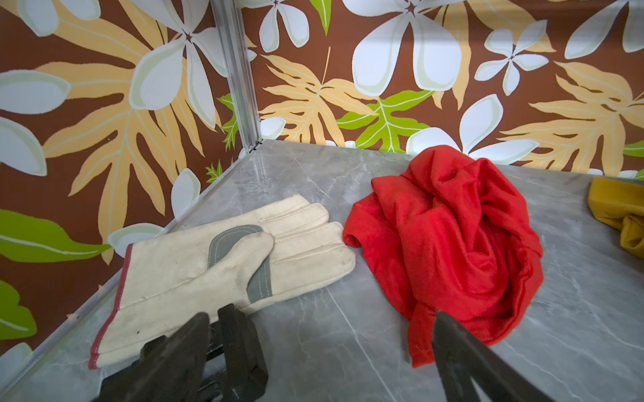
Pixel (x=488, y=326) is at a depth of 15.8 cm.
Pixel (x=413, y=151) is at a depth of 48.8 cm.
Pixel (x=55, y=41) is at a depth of 21.6 cm.
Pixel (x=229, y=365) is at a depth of 15.7 cm.
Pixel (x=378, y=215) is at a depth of 28.5 cm.
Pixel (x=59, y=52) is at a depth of 22.0 cm.
